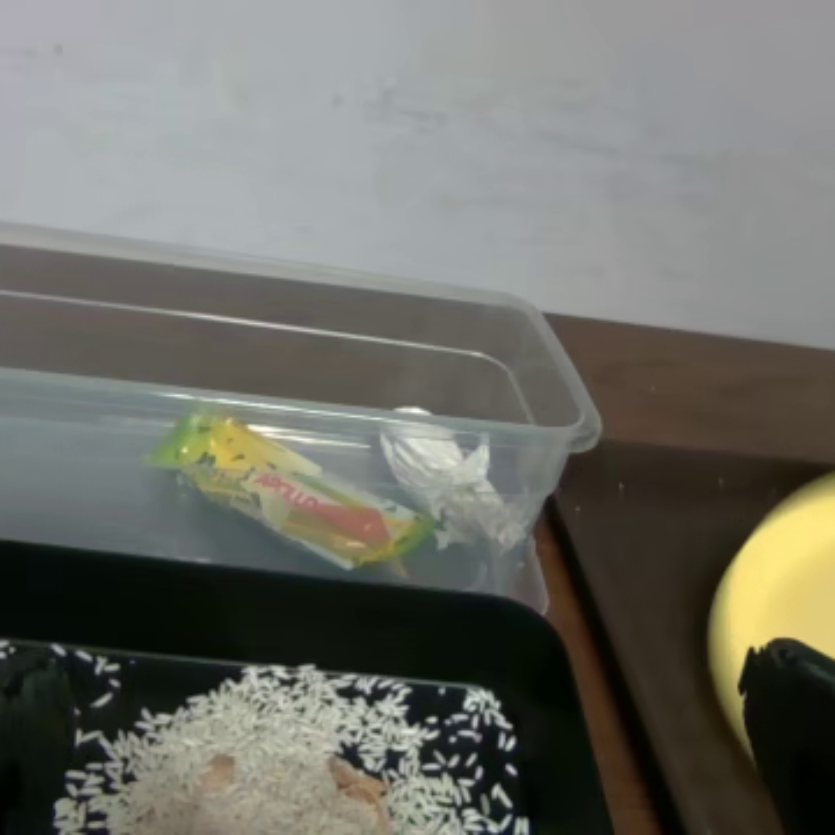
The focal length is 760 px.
Q1. Give me a length estimate for the snack wrapper near column 253, row 476. Roughly is fine. Don't use digits.
A1. four inches

